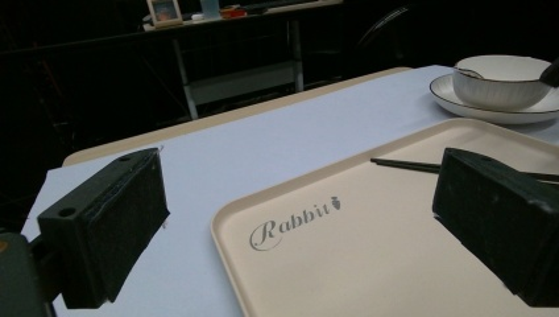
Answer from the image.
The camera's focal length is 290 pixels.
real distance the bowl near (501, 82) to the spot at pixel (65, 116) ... 205.6 cm.
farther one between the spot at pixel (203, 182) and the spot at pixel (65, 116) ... The spot at pixel (65, 116).
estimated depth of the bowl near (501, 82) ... 36.1 cm.
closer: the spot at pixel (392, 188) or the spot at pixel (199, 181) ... The spot at pixel (392, 188).
